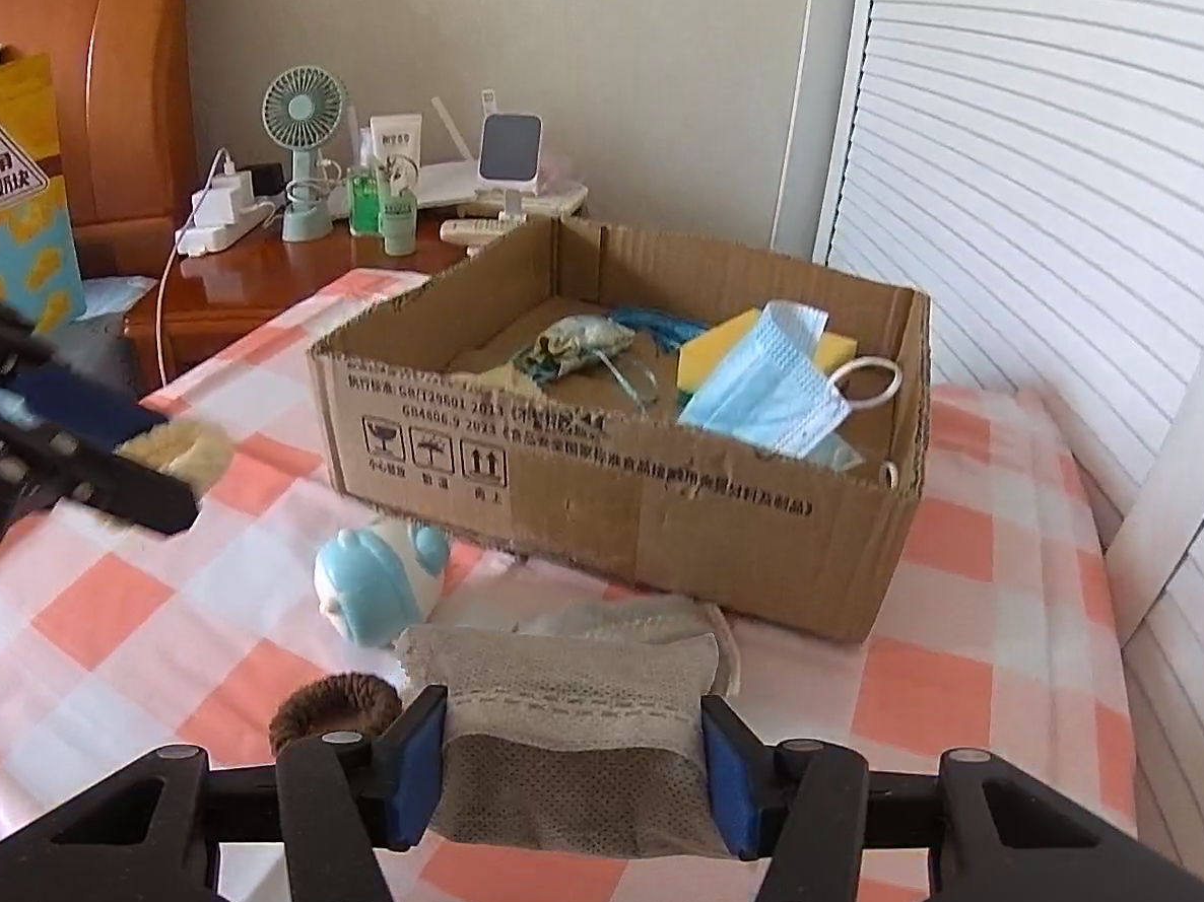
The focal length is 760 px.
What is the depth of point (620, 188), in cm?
96.5
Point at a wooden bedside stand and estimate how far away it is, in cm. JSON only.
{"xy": [237, 294], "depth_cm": 67.4}
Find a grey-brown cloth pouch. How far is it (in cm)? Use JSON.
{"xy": [577, 751], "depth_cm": 13.2}
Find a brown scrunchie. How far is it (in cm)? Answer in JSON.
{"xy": [333, 705], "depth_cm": 24.4}
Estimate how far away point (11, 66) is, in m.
0.463
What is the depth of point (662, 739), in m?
0.132
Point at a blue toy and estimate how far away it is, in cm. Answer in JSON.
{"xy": [379, 583], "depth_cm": 25.4}
